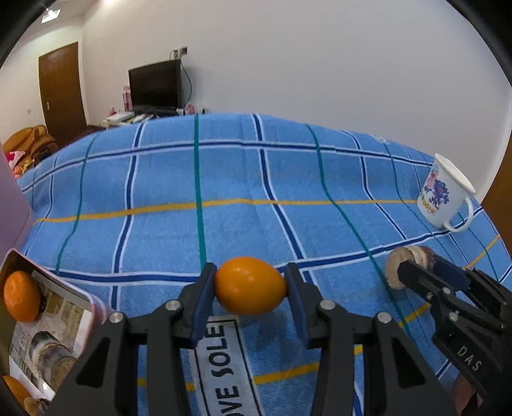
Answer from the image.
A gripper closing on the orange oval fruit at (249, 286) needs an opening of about 4 centimetres.
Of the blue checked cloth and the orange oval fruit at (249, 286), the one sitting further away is the blue checked cloth.
